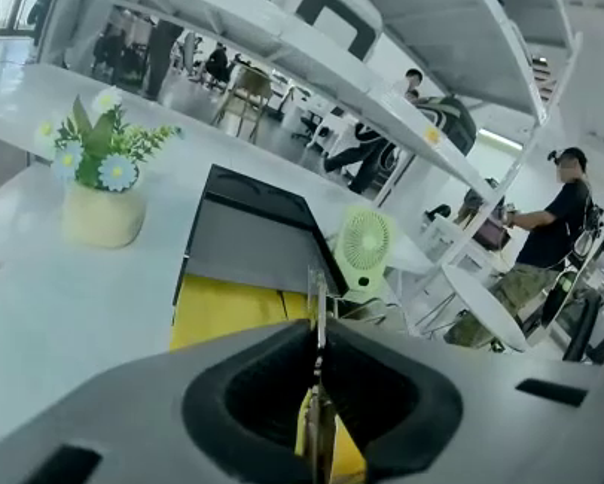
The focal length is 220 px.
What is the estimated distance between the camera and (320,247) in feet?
1.217

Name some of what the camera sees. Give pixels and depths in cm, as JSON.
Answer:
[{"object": "black box", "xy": [253, 244], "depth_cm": 30.3}, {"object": "yellow tray", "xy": [228, 311], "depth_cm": 26.7}]

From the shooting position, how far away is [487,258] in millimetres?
1187

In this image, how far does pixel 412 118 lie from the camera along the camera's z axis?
448 millimetres

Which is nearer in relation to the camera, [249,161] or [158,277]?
[158,277]

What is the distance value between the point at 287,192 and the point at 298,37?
0.299m

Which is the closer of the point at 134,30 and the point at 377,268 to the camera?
the point at 377,268

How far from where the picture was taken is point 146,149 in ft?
0.876

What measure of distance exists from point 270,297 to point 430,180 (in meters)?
1.305

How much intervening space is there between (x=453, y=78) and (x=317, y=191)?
3.031 feet

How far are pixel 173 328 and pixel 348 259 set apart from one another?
30.0cm

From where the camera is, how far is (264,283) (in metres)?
0.261

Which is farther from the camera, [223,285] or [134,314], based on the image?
[223,285]

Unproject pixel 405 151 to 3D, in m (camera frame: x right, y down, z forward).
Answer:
(0.635, -0.545, 1.210)

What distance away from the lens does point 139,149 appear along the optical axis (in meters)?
0.264

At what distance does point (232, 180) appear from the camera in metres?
0.383

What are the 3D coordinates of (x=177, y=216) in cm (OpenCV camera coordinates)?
(-21.1, -3.8, 35.4)

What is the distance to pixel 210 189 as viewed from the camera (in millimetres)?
323
